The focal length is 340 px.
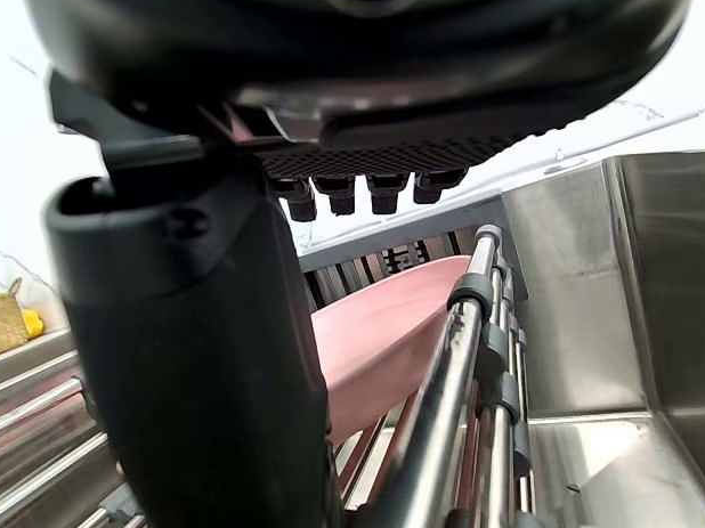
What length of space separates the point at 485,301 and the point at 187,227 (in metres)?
0.099

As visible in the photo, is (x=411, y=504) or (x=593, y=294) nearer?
(x=411, y=504)

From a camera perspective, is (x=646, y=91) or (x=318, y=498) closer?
(x=318, y=498)

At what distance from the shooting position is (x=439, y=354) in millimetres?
81

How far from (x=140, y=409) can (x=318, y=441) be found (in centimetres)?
3.1

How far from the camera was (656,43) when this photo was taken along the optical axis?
45mm

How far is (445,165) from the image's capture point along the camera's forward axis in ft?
0.260

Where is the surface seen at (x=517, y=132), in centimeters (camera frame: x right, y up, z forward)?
(2.9, 2.3, 6.1)

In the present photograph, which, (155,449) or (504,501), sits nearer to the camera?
(155,449)

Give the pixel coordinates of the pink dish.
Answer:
(383, 332)

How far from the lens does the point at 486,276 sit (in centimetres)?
13.8

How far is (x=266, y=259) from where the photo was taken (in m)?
0.057

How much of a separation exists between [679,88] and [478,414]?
15.51 inches

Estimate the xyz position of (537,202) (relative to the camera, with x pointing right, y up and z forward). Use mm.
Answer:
(128, 43, 237)

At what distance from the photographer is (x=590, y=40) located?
42mm

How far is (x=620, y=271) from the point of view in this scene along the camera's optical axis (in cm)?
22.4

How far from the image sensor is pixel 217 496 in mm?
53
